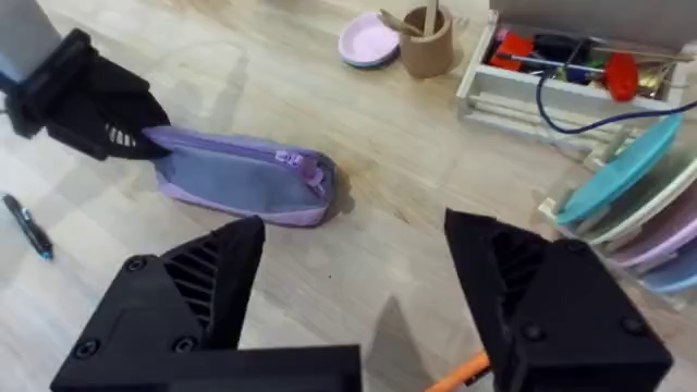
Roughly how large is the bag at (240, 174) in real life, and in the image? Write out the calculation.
Actual size ≈ 18.3 cm
Opposite edges: (164, 157), (333, 195)
Size in the image = √((333 - 164)² + (195 - 157)²) = 173 px
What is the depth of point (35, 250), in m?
0.493
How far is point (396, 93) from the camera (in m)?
0.468
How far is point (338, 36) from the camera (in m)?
0.526
